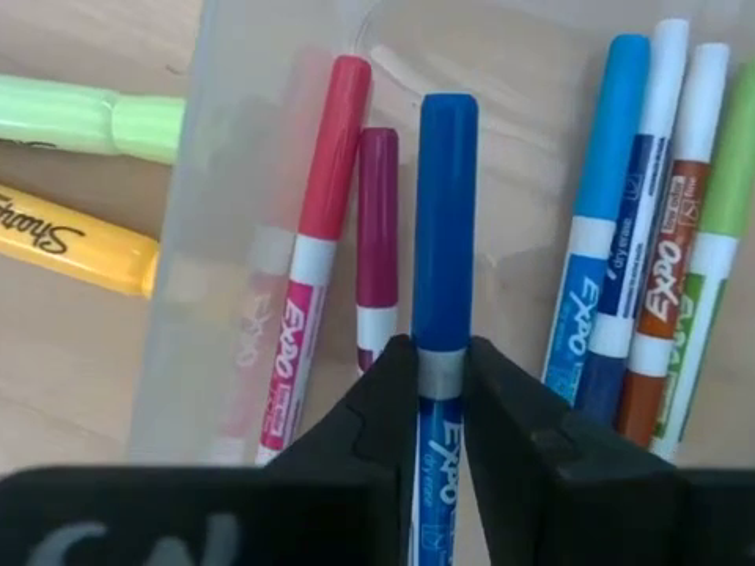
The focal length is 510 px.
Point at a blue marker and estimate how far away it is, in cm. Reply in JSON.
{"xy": [622, 91], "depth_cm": 13.3}
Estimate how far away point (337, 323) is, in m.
0.151
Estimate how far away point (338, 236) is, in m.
0.138
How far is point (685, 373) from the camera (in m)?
0.142
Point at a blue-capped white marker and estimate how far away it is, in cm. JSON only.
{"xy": [601, 384], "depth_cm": 13.9}
